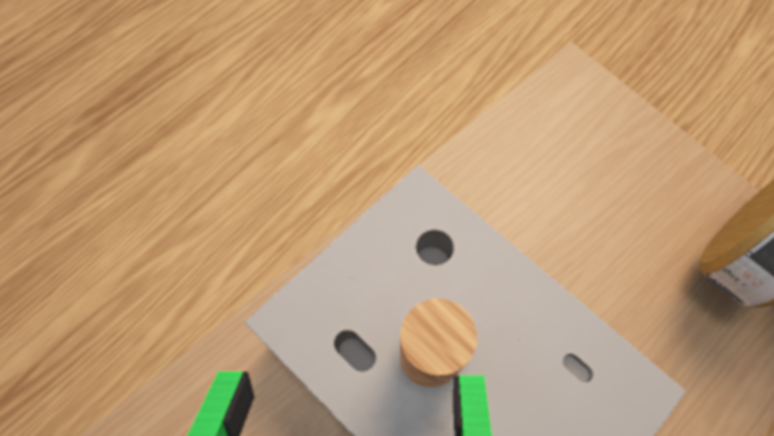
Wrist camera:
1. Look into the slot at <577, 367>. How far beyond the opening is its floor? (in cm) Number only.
0.5
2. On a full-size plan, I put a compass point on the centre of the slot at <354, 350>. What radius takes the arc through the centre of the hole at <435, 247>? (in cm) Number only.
6.2
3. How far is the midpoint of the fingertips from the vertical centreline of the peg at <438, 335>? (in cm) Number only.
3.5
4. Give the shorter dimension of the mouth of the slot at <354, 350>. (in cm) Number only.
1.2
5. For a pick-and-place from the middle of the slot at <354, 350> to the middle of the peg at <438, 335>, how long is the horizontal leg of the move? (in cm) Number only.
3.4
